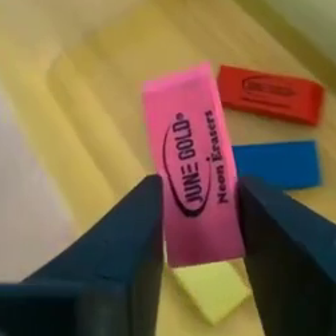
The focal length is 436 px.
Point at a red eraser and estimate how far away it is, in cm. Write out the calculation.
Pixel: (271, 94)
Edge pixels: (266, 115), (273, 75)
Apparent size = √((273 − 266)² + (115 − 75)²) = 41 px
True size ≈ 1.9 cm
Depth = focal length × true size / apparent size = 436 × 1.9 / 41 = 20.2 cm
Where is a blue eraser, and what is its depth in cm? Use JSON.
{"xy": [276, 163], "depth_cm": 18.8}
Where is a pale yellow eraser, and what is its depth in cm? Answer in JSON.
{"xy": [210, 284], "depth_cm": 17.9}
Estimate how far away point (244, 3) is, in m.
0.225
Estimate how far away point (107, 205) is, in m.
0.200
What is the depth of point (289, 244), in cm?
7.3
